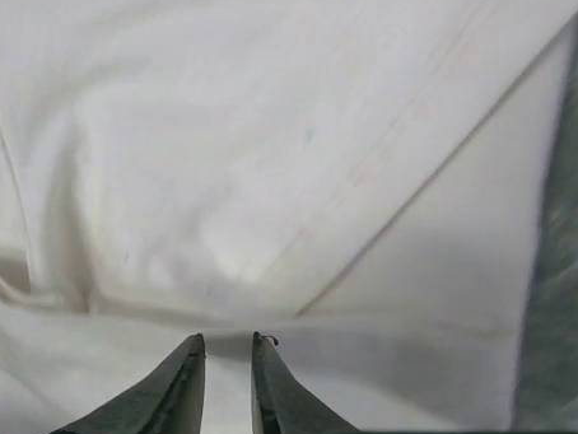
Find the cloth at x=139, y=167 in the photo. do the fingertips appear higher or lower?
Lower
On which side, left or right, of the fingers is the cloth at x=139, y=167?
Left
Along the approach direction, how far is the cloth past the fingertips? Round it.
Approximately 0.07 meters
